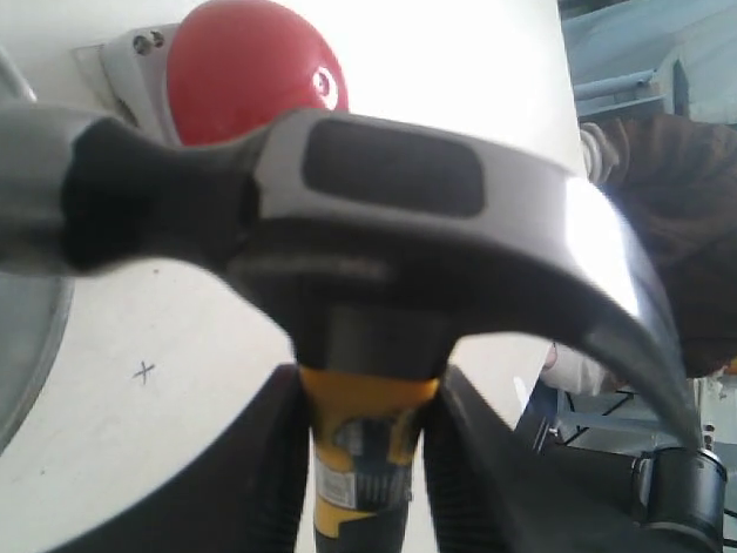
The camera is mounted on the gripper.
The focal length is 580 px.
the depth at point column 664, row 480, in m?
Answer:
about 0.493 m
Guess how far point column 277, row 207 is from the lens. I need it in m.
Answer:
about 0.069 m
Distance between point column 277, row 207 and point column 231, row 167 please
I need it in m.
Answer:
about 0.010 m
What's the z-distance of point column 506, row 115 from the camera, in m?
Answer:
about 0.620 m
